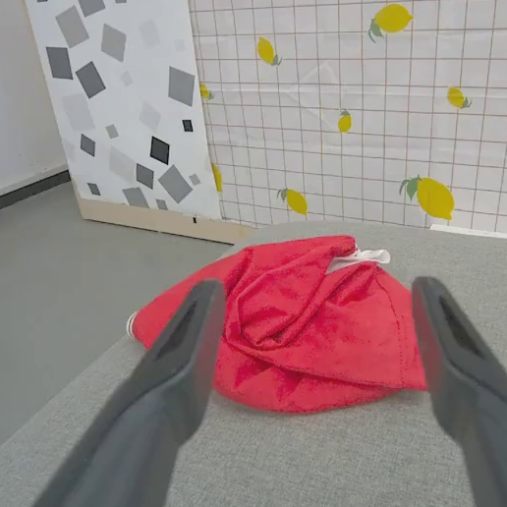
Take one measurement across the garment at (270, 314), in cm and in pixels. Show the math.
Actual span ≈ 12.6 cm
Edge pixels: (259, 245), (287, 413)
Span in pixels = √((287 − 259)² + (413 − 245)²) = 170 px
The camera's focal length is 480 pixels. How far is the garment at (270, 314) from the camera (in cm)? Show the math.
Depth = focal length × actual span / span in pixels = 480 × 12.6 / 170 = 35.6 cm
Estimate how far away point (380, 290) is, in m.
0.374
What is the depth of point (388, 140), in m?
1.034
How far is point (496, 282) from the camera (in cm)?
42.8
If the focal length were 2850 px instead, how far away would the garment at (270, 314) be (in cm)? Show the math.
Depth = focal length × actual span / span in pixels = 2850 × 12.6 / 170 = 211.2 cm
